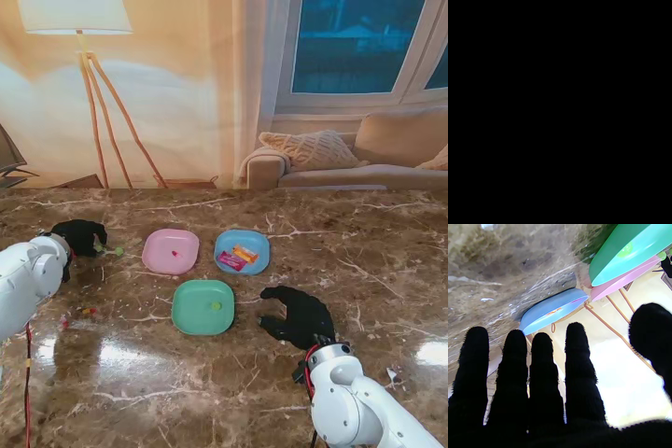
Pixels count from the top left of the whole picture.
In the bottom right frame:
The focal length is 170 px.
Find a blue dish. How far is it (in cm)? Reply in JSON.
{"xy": [552, 309], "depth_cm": 25.7}
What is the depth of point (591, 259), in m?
0.203
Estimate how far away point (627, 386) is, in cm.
61.0
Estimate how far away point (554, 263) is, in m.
0.165
